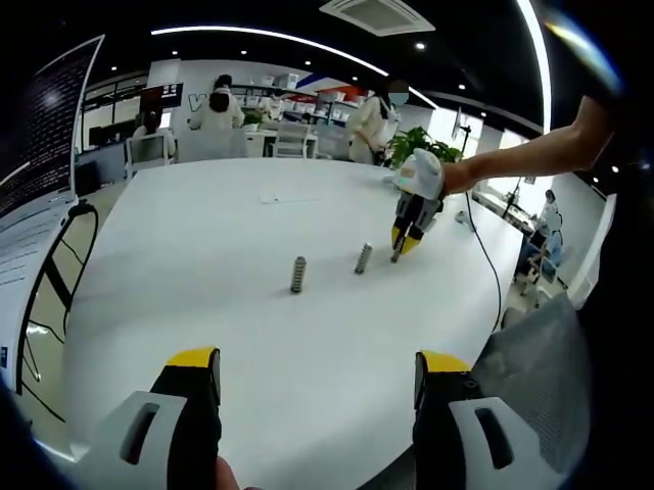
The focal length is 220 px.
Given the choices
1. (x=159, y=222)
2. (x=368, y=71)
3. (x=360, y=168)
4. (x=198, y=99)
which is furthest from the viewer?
(x=368, y=71)

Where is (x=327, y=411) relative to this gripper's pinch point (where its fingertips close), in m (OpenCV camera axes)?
(0.002, 0.100, 0.060)

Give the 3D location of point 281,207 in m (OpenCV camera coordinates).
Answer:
(-0.105, -0.122, 0.546)

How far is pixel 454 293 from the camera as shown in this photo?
0.378 m

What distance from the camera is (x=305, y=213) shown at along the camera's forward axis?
21.17 inches

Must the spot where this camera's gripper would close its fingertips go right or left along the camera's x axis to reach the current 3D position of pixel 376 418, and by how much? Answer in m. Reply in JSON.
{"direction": "right", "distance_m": 0.054}

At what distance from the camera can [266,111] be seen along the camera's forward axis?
3.555 metres

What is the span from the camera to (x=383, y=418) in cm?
17.3

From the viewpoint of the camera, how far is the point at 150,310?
21.6cm

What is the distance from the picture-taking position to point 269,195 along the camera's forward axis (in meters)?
0.604

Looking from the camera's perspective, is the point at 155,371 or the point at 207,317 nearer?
the point at 155,371

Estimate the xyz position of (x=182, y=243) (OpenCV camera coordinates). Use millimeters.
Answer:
(-264, -21, 347)

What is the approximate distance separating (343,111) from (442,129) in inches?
110.40

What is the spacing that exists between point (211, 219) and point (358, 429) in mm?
466

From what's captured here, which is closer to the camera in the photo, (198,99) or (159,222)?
(159,222)

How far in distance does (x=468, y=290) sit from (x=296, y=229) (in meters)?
0.410

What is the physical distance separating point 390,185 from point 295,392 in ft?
3.554

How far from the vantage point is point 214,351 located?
96 mm

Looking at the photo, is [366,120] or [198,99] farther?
[198,99]

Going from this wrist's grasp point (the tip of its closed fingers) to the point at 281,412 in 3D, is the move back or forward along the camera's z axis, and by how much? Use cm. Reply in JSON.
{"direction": "forward", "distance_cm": 5.1}

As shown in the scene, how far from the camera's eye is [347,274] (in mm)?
369

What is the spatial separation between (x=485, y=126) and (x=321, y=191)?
5.959 metres

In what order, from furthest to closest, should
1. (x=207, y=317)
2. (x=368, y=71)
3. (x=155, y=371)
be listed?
(x=368, y=71) > (x=207, y=317) > (x=155, y=371)

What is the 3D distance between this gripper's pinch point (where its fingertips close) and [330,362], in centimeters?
12.9

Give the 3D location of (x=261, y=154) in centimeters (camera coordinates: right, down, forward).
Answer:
(-83.8, -137.6, 266.6)

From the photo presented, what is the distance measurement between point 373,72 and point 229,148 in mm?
5733

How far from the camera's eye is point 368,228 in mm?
542
